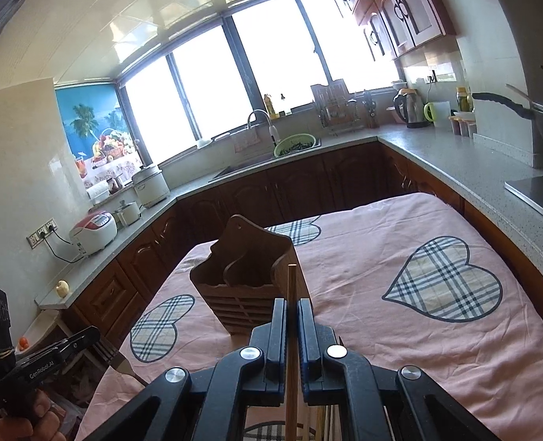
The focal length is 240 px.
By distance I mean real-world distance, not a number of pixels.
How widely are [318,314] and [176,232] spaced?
1.477 meters

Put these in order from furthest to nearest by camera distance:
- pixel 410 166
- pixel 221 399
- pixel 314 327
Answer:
1. pixel 410 166
2. pixel 314 327
3. pixel 221 399

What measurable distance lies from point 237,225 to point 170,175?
7.407ft

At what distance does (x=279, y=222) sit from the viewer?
5.469ft

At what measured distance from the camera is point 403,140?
100.5 cm

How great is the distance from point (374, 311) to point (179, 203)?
165.3 centimetres

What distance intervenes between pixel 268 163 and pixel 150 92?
1727 millimetres

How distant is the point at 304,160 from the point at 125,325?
4.574ft

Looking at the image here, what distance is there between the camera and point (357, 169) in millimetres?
1413

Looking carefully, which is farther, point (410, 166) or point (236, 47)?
point (236, 47)

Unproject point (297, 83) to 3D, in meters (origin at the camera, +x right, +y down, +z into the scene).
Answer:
(0.208, -1.217, 1.897)

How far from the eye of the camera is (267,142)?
1962mm

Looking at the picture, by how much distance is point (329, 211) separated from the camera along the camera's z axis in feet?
5.142

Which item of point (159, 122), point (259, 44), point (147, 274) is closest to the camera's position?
point (147, 274)

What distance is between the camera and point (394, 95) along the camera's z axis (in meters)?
1.613

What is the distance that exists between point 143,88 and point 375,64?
2.270 m

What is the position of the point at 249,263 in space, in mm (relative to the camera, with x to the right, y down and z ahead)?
(-32, 62, 343)

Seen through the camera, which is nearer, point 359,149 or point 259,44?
point 359,149

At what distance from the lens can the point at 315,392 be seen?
2.23 inches

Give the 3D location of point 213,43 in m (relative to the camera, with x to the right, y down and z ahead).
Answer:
(-0.572, -1.690, 1.813)

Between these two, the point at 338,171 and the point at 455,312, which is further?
the point at 338,171

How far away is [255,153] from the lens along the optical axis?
6.635ft

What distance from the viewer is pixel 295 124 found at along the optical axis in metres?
1.865
